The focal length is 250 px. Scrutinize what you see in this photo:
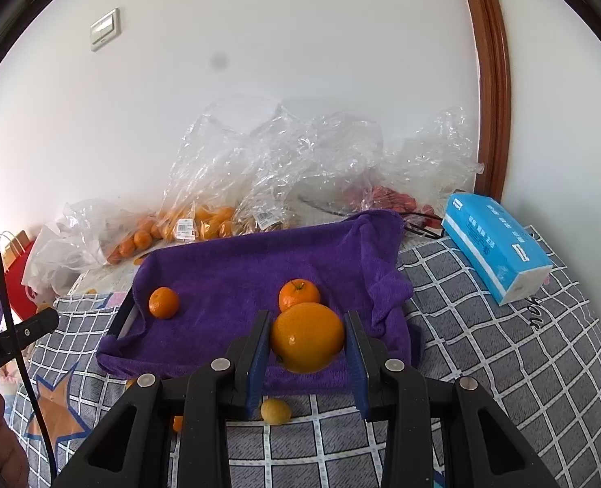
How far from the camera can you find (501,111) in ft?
1.107

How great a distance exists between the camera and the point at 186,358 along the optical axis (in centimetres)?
22.5

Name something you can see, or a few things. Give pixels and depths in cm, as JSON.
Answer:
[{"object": "checked grey cloth", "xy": [485, 368], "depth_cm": 15.7}, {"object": "blue tissue pack", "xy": [493, 246], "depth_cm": 21.5}, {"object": "purple towel", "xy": [242, 286], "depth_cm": 30.6}]

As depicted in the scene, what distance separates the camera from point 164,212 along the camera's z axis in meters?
0.426

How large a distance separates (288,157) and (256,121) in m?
0.145

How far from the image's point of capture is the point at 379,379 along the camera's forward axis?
0.069 metres

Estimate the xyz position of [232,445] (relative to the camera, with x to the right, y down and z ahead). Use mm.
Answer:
(-58, 165, 150)

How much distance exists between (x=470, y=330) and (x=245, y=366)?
223mm

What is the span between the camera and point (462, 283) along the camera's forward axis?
0.238 m

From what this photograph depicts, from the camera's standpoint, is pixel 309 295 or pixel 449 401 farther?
pixel 309 295

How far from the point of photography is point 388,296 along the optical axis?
0.215m

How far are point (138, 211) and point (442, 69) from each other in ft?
2.382

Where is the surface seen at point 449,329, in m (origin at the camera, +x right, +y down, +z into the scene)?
(0.150, 0.085, 0.209)

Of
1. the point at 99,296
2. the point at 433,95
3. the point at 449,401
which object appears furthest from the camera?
the point at 433,95

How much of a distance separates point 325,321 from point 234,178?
1.193 feet

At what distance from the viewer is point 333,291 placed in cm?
27.8

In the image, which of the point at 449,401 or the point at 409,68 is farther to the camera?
the point at 409,68

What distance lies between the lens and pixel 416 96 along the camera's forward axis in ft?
1.264
